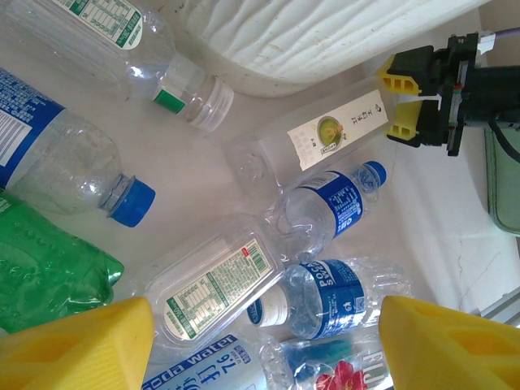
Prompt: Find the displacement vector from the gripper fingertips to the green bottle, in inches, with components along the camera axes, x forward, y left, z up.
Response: (2.8, 4.2, -0.3)

